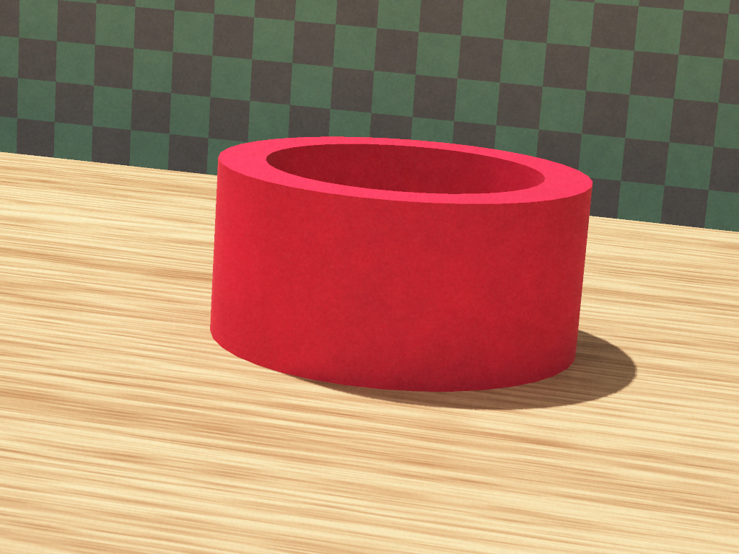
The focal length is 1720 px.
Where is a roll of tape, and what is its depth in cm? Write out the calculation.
Position in the image: (398, 262)
Endpoints: (214, 252), (582, 276)
Apparent size = sqrt((582 - 214)^2 + (276 - 252)^2) = 369 px
Real size: about 9.8 cm
Distance = focal length * real size / apparent size = 1720 * 9.8 / 369 = 45.7 cm
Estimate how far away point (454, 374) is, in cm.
43.1
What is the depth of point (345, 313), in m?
0.43
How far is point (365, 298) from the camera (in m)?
0.43
